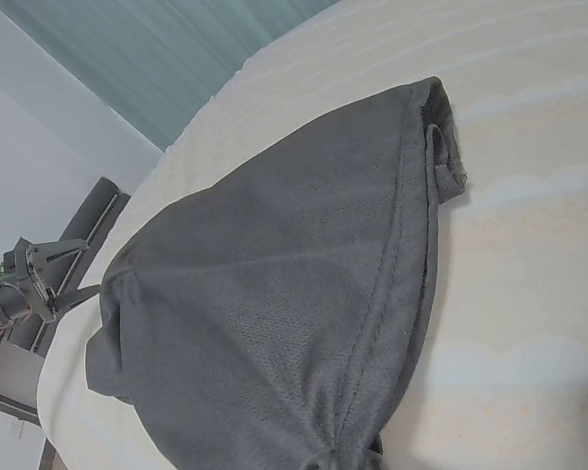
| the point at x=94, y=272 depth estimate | 0.572 meters |
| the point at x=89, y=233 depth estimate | 1.814 meters |
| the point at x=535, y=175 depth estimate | 0.107 meters |
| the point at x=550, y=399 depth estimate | 0.057 meters |
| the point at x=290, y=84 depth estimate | 0.450 meters |
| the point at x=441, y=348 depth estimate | 0.089 meters |
